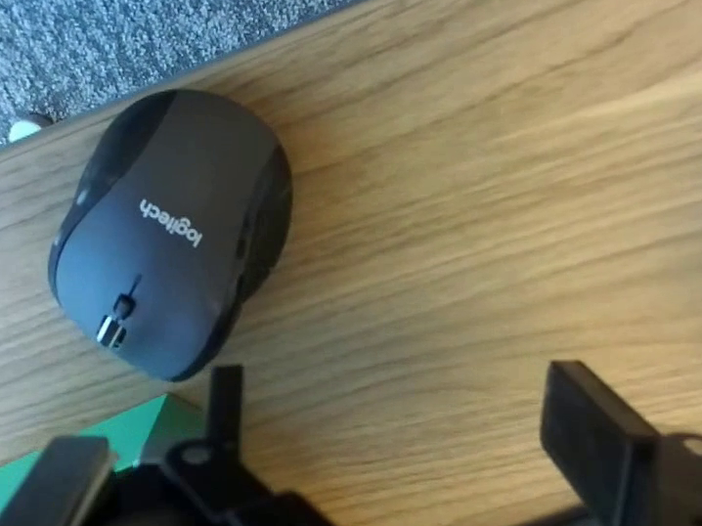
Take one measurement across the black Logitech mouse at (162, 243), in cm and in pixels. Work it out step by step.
Real span: about 9.1 cm
Opposite edges: (101, 345), (244, 108)
Apparent span = sqrt((244 - 101)^2 + (345 - 108)^2) = 277 px
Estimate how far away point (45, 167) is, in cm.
24.9
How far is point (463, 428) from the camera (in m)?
0.272
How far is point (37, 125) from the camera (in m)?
1.024
